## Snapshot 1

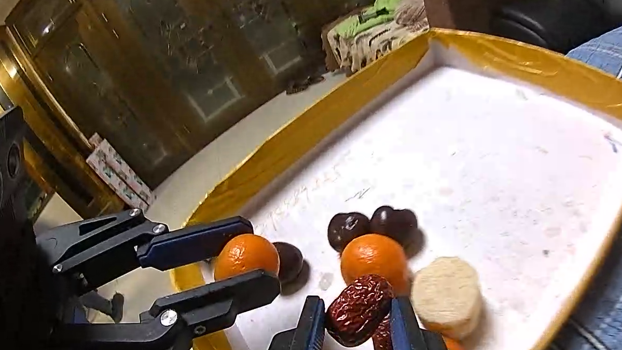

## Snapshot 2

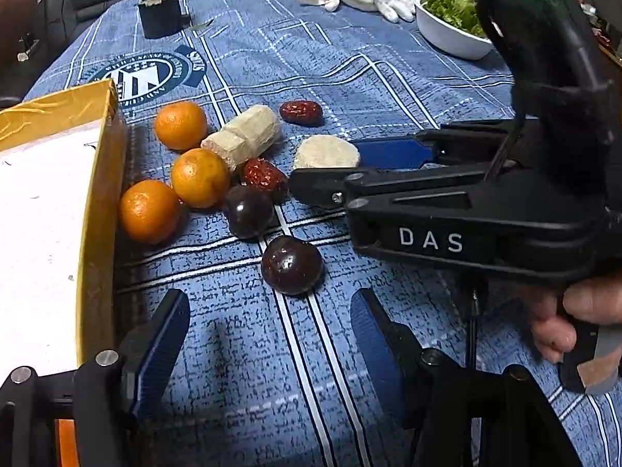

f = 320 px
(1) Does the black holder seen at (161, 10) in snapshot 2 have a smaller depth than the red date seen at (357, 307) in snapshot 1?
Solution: nope
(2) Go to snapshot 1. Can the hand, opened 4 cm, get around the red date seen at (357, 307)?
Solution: yep
